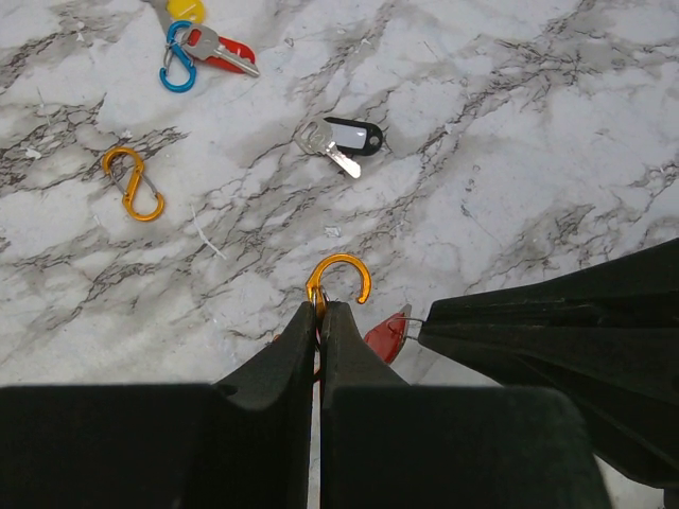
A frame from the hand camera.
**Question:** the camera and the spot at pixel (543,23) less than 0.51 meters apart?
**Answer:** yep

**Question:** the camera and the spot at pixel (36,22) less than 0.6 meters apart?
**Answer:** yep

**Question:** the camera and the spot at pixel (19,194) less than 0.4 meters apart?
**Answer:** yep

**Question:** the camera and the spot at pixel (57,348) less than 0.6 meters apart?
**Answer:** yep

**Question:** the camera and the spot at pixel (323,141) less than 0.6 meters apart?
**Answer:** yep

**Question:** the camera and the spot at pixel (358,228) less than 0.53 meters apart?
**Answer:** yep

